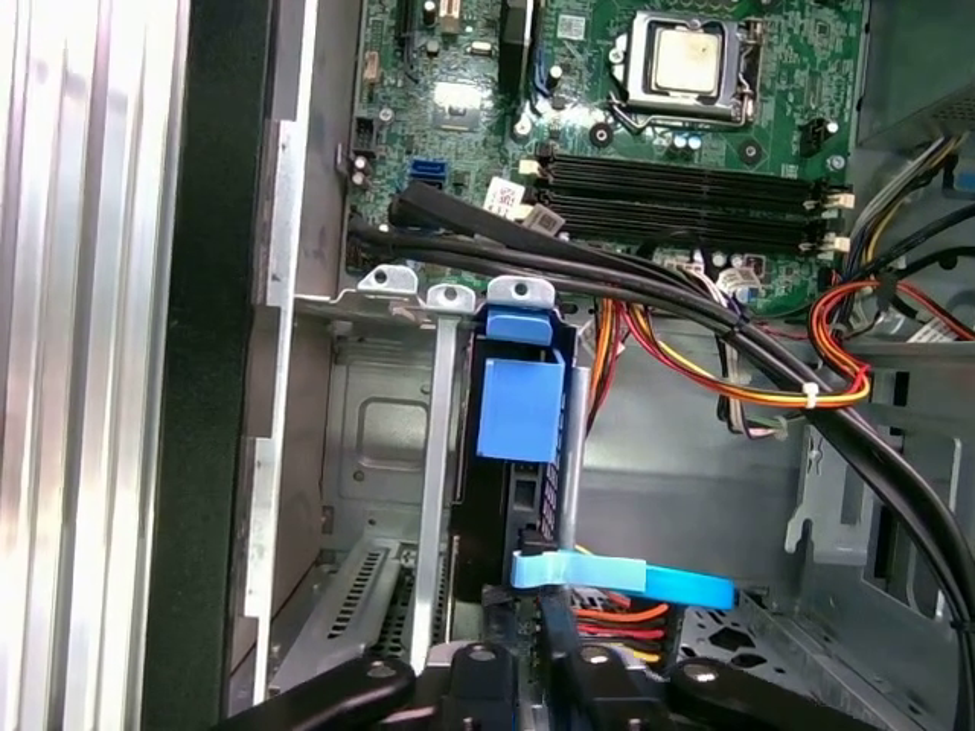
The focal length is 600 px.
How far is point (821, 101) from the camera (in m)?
0.297
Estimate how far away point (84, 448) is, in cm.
30.7
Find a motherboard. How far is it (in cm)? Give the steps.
Pixel: (686, 125)
Opposite edges: (354, 127), (845, 159)
Size in pixels = sqrt((845 - 354)^2 + (159 - 127)^2) = 492 px
Physical size ≈ 24.1 cm
Distance from the camera = focal length * physical size / size in pixels = 600 * 24.1 / 492 = 29.4 cm
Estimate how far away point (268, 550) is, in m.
0.147
